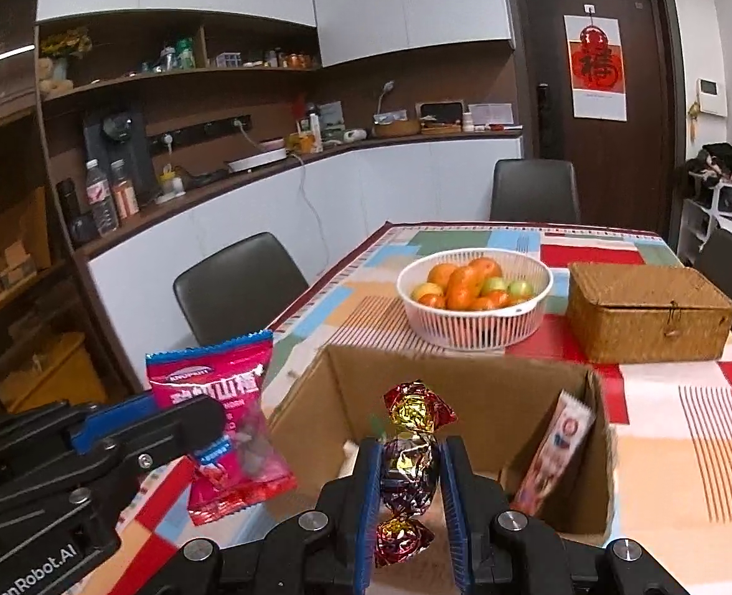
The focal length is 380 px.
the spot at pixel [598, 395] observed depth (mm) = 219
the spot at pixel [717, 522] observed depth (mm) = 197
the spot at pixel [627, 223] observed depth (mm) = 1957
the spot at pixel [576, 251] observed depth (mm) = 819
